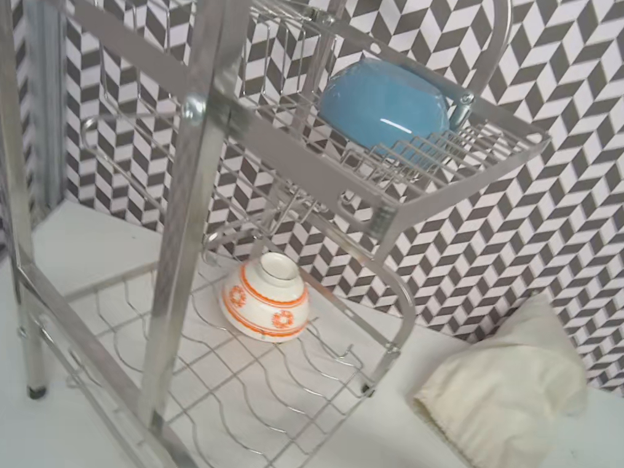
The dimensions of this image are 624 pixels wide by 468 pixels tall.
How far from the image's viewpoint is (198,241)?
0.187 m

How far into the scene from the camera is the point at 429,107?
0.355 m

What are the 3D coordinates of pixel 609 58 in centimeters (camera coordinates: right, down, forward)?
(31.2, -17.4, 51.9)

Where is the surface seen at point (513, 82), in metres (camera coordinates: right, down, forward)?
(0.224, -0.159, 0.534)

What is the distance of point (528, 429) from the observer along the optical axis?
1.828 ft

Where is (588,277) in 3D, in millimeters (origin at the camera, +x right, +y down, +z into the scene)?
(386, 63, 656)

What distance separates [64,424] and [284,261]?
29.8 centimetres

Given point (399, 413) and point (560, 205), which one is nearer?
point (399, 413)

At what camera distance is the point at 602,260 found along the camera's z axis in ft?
2.108

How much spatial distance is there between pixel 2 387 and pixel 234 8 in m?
0.415

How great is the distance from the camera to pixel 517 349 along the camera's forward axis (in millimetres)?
592

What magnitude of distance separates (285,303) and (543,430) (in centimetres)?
37.5

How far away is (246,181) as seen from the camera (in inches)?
23.59

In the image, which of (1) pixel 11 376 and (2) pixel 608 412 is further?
(2) pixel 608 412

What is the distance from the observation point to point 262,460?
40.4cm

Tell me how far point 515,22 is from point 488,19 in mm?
28

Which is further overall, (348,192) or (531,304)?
(531,304)

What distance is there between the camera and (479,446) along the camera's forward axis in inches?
20.54

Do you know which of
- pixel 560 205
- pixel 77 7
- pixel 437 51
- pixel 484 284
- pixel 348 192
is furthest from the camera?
pixel 484 284

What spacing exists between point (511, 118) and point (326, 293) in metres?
0.286

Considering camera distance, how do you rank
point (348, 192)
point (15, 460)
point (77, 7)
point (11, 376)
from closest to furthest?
1. point (348, 192)
2. point (77, 7)
3. point (15, 460)
4. point (11, 376)

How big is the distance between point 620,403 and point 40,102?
1.016 m

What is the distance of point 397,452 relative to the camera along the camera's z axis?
48.1 cm
